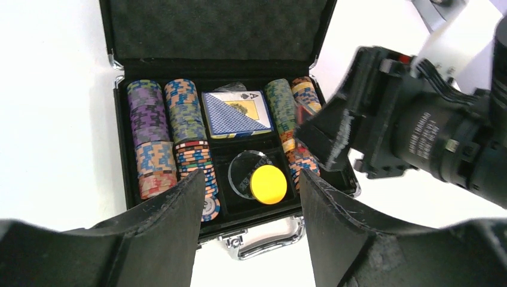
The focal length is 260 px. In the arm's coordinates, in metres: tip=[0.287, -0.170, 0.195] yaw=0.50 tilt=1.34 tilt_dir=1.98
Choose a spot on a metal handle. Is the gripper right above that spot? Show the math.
Metal handle: pixel (241, 254)
Going straight down, the gripper lands at: (196, 221)
Gap right in the picture ≈ 0.056 m
Gap up in the picture ≈ -0.036 m
Picture right, in the arm's axes = (cos(yaw), sin(yaw)) = (cos(0.50), sin(0.50)) = (0.878, 0.479)
Picture up, in the arm's axes = (-sin(yaw), cos(yaw)) = (-0.479, 0.878)
Move = gap right * picture right + gap up * picture up = 0.056 * (0.878, 0.479) + (-0.036) * (-0.479, 0.878) = (0.066, -0.005) m
Goal = tip + move = (0.287, -0.170) + (0.066, -0.005) = (0.353, -0.175) m
Length of the move = sqrt(0.066^2 + (-0.005)^2) = 0.066 m
Lined up (within 0.02 m)? 0.066 >= 0.02, so no
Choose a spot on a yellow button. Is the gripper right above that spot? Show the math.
Yellow button: pixel (268, 182)
Going straight down, the gripper lands at: (196, 221)
Gap right in the picture ≈ 0.081 m
Gap up in the picture ≈ 0.049 m
Picture right, in the arm's axes = (cos(yaw), sin(yaw)) = (cos(0.50), sin(0.50)) = (0.878, 0.479)
Picture up, in the arm's axes = (-sin(yaw), cos(yaw)) = (-0.479, 0.878)
Move = gap right * picture right + gap up * picture up = 0.081 * (0.878, 0.479) + 0.049 * (-0.479, 0.878) = (0.048, 0.082) m
Goal = tip + move = (0.287, -0.170) + (0.048, 0.082) = (0.335, -0.088) m
Length of the move = sqrt(0.048^2 + 0.082^2) = 0.095 m
Lined up (within 0.02 m)? 0.095 >= 0.02, so no
